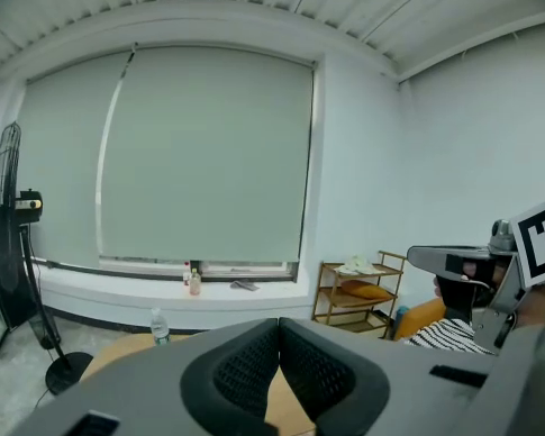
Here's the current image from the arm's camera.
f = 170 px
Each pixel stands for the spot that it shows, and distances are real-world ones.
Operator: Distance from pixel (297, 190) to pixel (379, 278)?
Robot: 1.24 m
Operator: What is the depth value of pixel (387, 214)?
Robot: 1.54 m
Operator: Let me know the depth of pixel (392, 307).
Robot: 1.29 m
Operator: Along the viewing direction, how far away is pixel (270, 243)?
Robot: 1.51 m
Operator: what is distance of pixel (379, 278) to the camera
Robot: 1.52 m
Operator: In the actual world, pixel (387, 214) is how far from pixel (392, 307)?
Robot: 0.93 m
